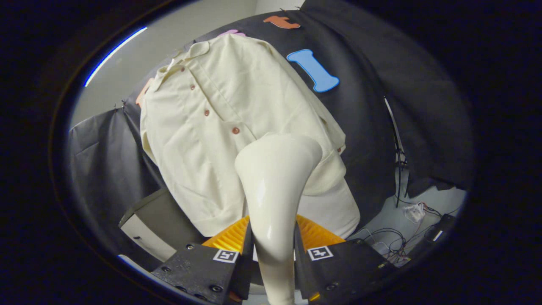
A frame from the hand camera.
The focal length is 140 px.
**dist the steamer at (x=275, y=186) to the shirt at (x=220, y=140)? I need it in inches. Number only.**
7.6

**Next, the distance between the point at (x=197, y=143) and the point at (x=197, y=75). I need it in inches. Number only.**
7.7

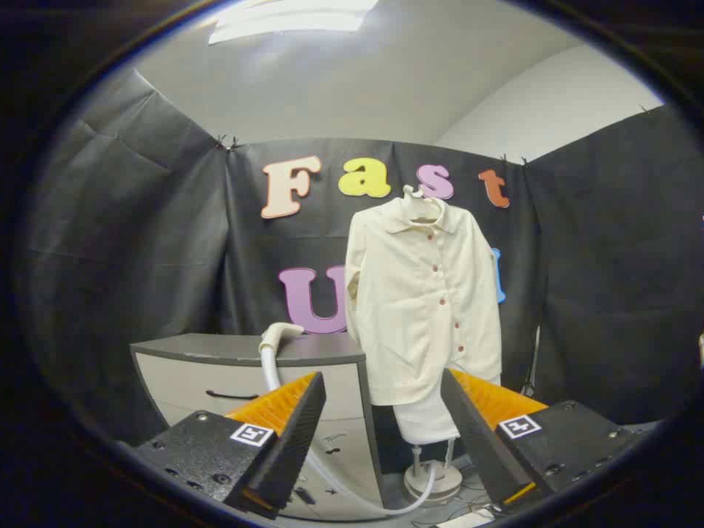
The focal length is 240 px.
**dist the cream buttoned shirt at (x=424, y=301) to the grey cabinet at (x=232, y=351)? I need it in inches. Number only.**
18.3

**Next, the distance between the point at (x=550, y=194) and the point at (x=524, y=284). I need it in inches. Number only.**
24.2

